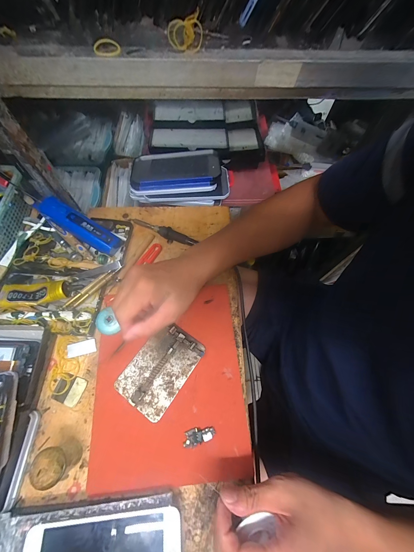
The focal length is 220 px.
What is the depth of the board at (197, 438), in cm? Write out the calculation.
Edges: (183, 442), (215, 430)
Real size parallel to the image plane: about 4.4 cm
Size in the image = sqrt((215 - 183)^2 + (442 - 430)^2) = 34 px
Distance from the camera = focal length * real size / size in the image = 220 * 4.4 / 34 = 28.5 cm
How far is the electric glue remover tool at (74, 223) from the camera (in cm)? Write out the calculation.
Edges: (39, 202), (118, 250)
Real size parallel to the image plane: about 16.0 cm
Size in the image = sqrt((118 - 39)^2 + (250 - 202)^2) = 92 px
Distance from the camera = focal length * real size / size in the image = 220 * 16.0 / 92 = 38.3 cm
